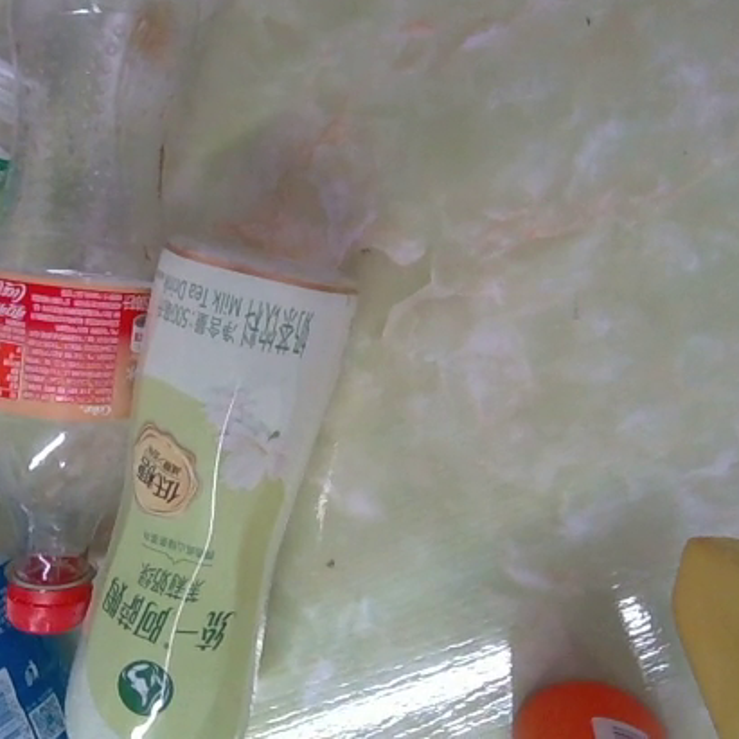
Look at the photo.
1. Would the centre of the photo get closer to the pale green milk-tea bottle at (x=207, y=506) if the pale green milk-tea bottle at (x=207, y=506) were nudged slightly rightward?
Yes.
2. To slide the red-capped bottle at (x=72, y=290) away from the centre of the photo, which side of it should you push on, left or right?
Right.
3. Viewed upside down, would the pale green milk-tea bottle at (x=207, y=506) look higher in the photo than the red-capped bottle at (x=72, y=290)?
Yes.
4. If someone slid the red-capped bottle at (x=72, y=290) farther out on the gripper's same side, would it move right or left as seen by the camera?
Left.
